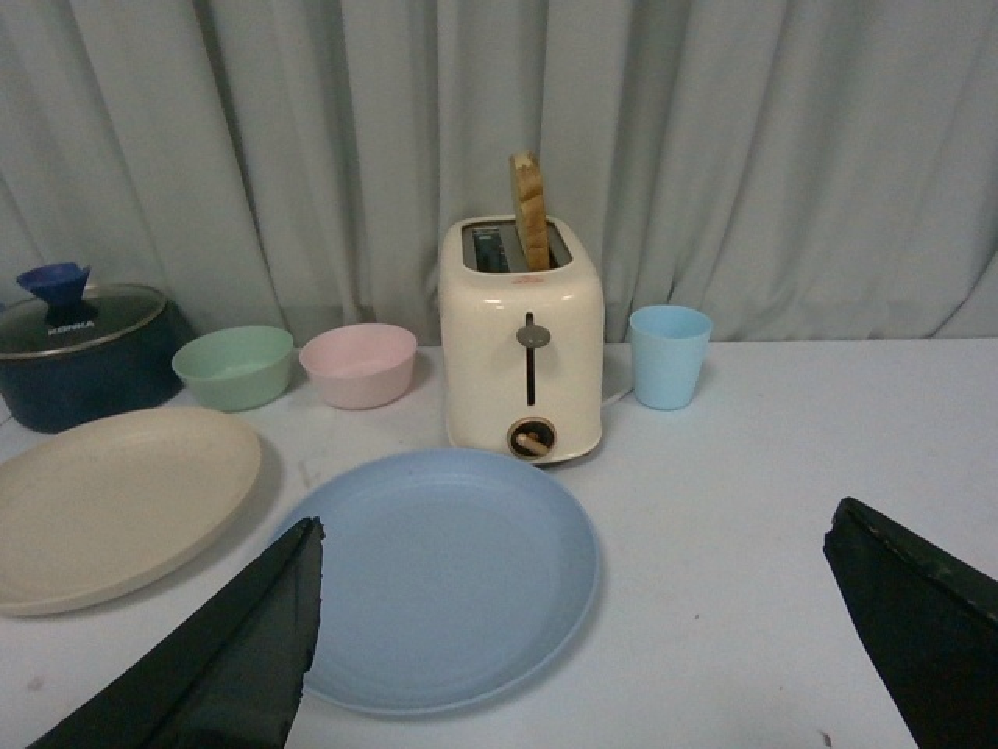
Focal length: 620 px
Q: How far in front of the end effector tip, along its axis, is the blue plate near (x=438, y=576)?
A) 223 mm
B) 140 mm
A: A)
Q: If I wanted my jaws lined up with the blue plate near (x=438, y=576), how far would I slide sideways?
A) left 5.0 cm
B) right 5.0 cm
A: A)
